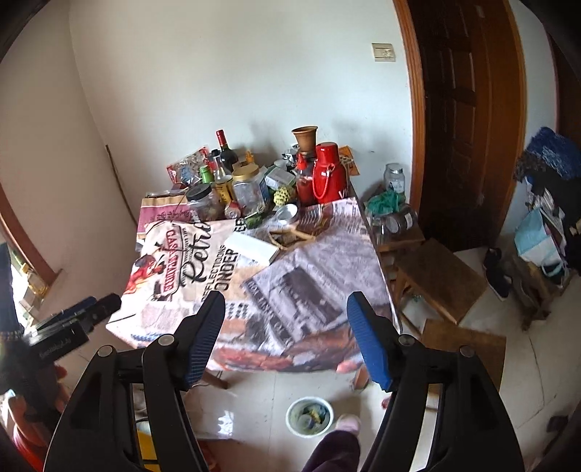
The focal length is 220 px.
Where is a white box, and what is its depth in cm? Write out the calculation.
Location: (250, 247)
Endpoints: (247, 257), (257, 238)
Size in pixels = sqrt((257 - 247)^2 + (257 - 238)^2) = 21 px
Actual size ≈ 5.8 cm
Distance = focal length * actual size / size in pixels = 220 * 5.8 / 21 = 60.8 cm
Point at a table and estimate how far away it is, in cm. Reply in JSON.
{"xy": [261, 287], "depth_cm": 49.8}
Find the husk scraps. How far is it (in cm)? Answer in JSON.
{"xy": [290, 234], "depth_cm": 57.9}
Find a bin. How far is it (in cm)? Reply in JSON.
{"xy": [309, 416], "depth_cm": 74.8}
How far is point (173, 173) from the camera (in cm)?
94.7
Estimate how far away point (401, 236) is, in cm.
85.7
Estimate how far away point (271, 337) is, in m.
0.397
